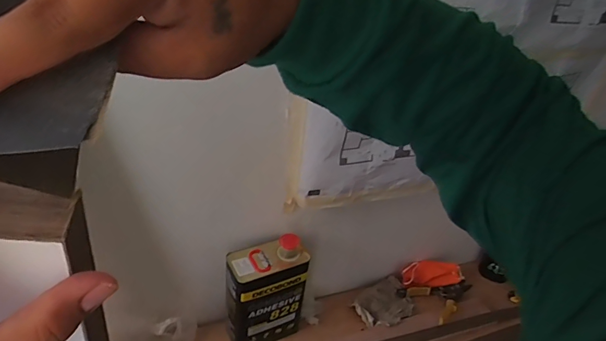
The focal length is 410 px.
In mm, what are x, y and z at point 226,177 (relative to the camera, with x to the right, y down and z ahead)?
(-155, 14, 828)

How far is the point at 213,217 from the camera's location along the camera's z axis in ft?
2.842

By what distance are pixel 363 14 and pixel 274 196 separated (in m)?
0.671

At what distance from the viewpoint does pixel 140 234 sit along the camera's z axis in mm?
836

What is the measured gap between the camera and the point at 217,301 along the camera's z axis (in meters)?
0.933

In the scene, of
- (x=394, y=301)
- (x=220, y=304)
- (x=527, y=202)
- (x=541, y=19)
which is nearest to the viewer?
(x=527, y=202)

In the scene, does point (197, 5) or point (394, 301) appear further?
point (394, 301)

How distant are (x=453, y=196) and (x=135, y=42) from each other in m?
0.280

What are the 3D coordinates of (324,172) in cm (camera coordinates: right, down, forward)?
(4.2, 0.4, 80.7)

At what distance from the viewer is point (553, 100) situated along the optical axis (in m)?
0.297

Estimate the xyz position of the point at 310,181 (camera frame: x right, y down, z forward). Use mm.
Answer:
(15, 23, 825)

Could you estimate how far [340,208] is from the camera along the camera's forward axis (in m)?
0.907

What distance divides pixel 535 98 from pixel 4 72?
0.308 meters

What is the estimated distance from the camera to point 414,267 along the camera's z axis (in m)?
1.122

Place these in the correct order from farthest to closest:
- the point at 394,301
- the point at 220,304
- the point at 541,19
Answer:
the point at 394,301, the point at 220,304, the point at 541,19

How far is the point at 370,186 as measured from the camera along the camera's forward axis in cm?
85.1

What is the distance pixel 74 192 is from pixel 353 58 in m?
0.151

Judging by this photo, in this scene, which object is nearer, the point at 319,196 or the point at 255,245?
the point at 319,196

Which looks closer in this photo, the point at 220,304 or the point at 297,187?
the point at 297,187

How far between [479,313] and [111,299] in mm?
896

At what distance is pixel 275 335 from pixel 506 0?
32.65 inches

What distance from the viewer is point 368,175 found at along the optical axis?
812 millimetres

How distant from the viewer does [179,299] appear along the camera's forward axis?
897mm
